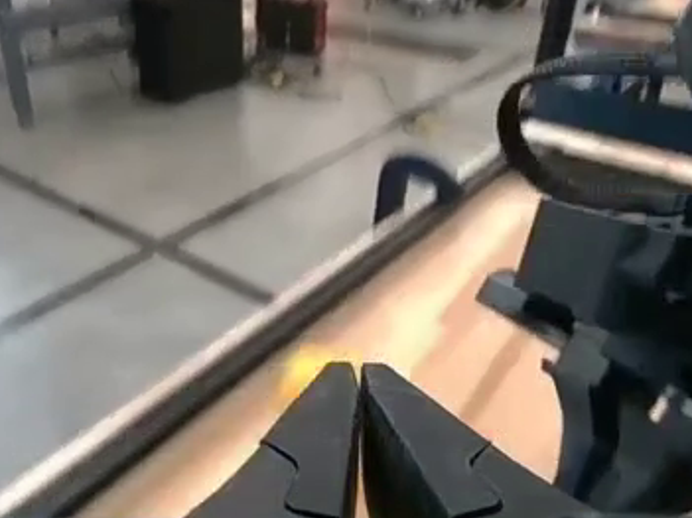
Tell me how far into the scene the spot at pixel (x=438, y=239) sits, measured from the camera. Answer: The depth is 623mm.
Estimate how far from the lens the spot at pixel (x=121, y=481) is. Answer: The spot at pixel (x=121, y=481) sits about 354mm away.
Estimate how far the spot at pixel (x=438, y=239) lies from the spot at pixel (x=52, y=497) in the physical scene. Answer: Just about 411mm.
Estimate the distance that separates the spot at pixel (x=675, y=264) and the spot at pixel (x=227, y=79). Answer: It comes to 3910mm.
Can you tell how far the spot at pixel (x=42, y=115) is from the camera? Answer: Maybe 3375mm.
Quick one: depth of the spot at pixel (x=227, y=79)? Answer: Looks like 3857mm.
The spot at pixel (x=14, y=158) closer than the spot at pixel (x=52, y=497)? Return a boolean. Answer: false
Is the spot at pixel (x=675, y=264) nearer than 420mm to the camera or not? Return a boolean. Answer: true
